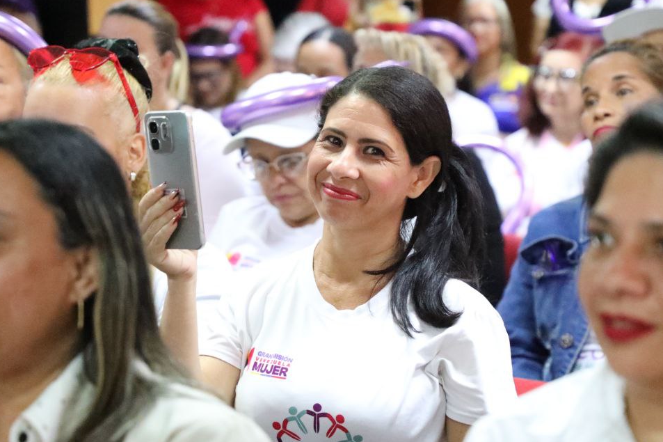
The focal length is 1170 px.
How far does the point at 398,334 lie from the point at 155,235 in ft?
1.43

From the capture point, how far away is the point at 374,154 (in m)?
2.09

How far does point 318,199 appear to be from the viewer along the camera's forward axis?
2.11 metres

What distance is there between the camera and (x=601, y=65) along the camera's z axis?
107 inches

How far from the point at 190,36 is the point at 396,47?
4.24 feet

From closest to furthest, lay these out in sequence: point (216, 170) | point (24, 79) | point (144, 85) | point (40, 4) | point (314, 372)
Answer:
point (314, 372)
point (144, 85)
point (24, 79)
point (216, 170)
point (40, 4)

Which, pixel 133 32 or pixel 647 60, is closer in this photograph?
pixel 647 60

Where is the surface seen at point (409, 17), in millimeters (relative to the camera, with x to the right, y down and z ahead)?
(358, -933, 5393)

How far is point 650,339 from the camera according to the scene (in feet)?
4.14

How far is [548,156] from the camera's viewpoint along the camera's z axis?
173 inches

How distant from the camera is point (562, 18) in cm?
368

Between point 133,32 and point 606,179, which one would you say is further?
point 133,32

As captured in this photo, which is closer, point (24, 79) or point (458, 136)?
point (24, 79)

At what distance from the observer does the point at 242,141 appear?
9.76 ft

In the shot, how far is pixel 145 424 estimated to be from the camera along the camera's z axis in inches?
52.3

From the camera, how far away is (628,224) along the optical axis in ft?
4.20

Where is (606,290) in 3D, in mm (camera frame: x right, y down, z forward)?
(298, 75, 1278)

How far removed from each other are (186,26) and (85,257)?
13.4 ft

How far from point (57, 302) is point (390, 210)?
0.84 meters

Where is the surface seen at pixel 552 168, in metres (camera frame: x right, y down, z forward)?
(0.81, -0.19, 4.30)

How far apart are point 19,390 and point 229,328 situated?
2.27 ft

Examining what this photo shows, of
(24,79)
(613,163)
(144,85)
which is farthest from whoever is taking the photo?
(24,79)

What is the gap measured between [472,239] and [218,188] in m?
1.36
